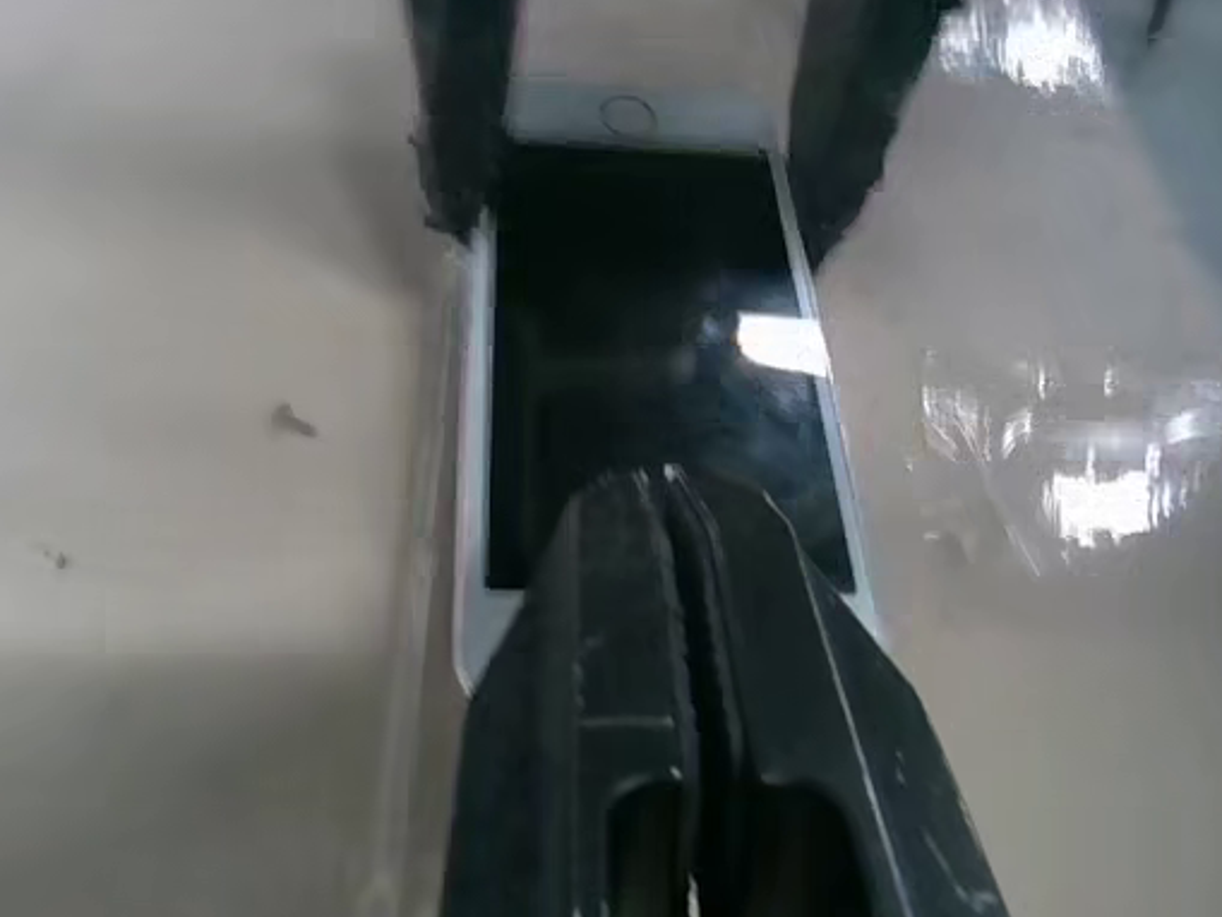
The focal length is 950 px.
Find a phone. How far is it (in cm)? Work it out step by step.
Pixel: (644, 330)
Edges: (462, 390), (824, 343)
Size in pixels = sqrt((824 - 462)^2 + (390 - 343)^2) = 365 px
Real size ≈ 5.6 cm
Depth = focal length * real size / size in pixels = 950 * 5.6 / 365 = 14.6 cm
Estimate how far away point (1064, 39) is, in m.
0.238
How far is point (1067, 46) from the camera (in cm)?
23.7
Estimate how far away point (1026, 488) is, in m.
0.153
